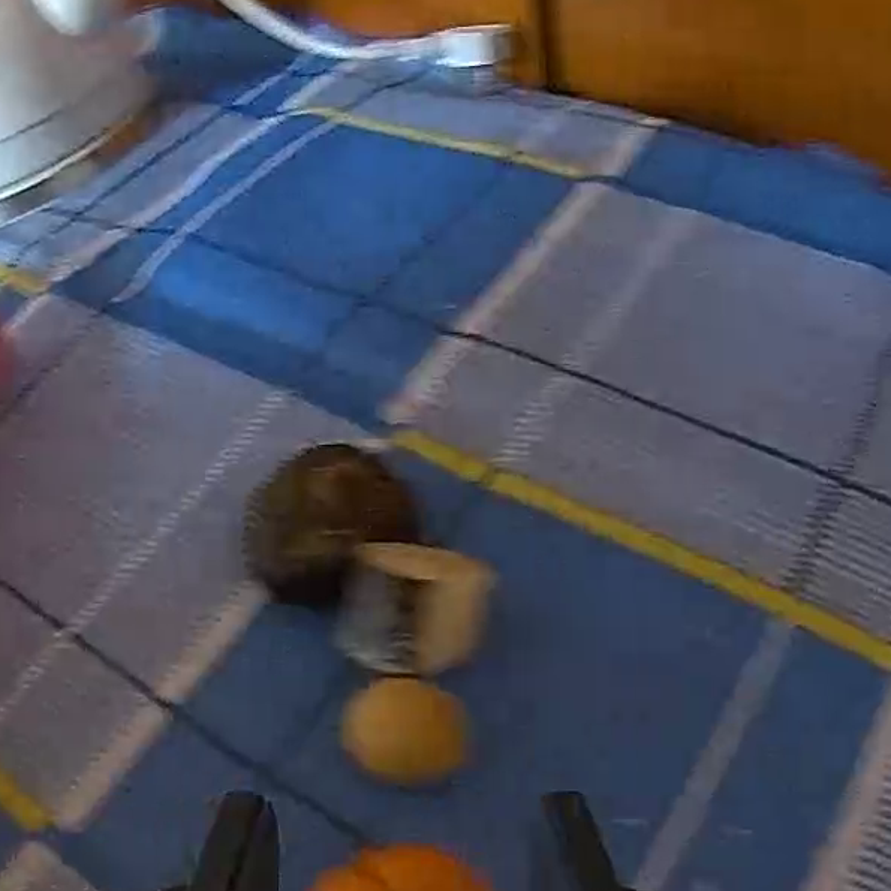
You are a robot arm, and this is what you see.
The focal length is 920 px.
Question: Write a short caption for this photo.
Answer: A gripper hovers over a few small objects on a checked cloth.

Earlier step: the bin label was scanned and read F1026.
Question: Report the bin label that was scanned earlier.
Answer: The scanned bin label was F1026.

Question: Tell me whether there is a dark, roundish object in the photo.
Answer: Yes, there is.

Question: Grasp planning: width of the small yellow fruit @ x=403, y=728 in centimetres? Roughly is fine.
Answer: Looks like 3 centimeters.

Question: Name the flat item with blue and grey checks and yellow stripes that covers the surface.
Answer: A checked cloth

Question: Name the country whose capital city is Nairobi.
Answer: Nairobi is the capital of Kenya.

